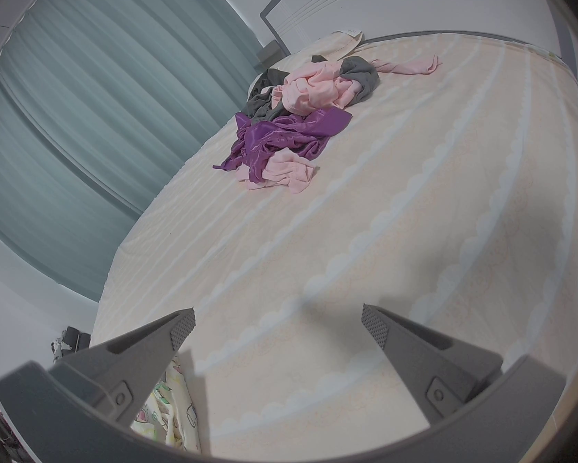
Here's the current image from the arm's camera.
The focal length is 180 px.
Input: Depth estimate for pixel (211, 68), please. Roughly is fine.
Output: 95 centimeters.
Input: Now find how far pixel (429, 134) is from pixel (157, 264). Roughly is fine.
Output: 59 centimeters.
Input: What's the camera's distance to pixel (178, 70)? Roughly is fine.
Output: 83 centimeters.
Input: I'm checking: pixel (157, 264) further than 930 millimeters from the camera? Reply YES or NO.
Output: NO.
